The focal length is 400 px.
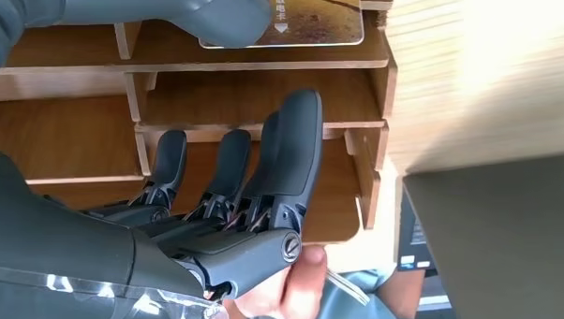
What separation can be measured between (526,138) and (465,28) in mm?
145

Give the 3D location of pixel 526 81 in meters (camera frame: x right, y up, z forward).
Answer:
(0.179, 0.057, 0.304)

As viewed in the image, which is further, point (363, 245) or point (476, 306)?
point (363, 245)

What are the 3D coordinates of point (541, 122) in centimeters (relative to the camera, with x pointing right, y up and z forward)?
(21.2, 3.1, 33.9)

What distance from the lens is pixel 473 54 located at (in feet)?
0.92

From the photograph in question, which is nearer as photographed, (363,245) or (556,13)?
(556,13)

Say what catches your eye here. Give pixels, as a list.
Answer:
- box [257,98]

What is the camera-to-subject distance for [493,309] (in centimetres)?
25.4

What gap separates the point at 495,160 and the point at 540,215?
0.246 ft

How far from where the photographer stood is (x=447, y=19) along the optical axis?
0.847ft

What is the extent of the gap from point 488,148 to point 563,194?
6.5 centimetres

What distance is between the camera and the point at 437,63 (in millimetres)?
286

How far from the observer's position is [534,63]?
0.953ft

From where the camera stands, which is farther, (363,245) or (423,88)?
(363,245)

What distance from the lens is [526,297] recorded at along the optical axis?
256 millimetres

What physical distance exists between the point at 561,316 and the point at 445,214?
4.26 inches

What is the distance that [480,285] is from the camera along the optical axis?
0.884ft

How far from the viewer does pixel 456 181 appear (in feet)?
1.21
